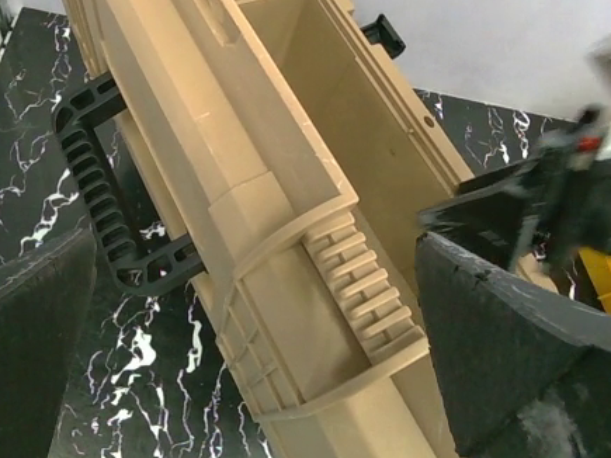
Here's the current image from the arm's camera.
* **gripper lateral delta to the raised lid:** 0.6 cm right
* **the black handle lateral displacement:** 9.1 cm left
